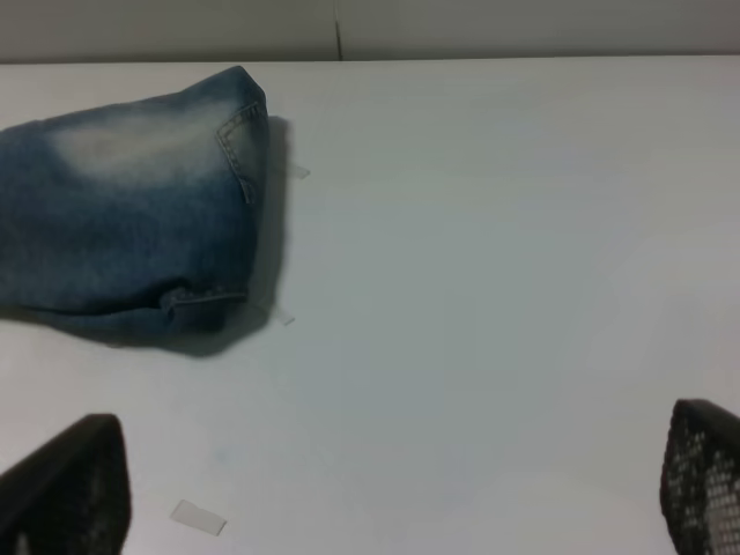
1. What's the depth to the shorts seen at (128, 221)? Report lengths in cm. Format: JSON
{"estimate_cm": 47.9}
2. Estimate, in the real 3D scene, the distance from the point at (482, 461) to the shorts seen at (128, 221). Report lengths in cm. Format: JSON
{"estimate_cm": 28.0}
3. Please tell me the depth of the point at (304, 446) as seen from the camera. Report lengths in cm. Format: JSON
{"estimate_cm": 41.1}
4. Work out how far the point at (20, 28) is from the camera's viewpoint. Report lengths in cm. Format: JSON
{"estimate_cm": 68.9}
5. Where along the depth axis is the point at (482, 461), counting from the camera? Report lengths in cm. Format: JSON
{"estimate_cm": 40.0}
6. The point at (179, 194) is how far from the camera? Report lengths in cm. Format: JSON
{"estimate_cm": 49.4}
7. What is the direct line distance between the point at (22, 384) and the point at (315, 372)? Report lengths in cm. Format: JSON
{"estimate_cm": 18.5}
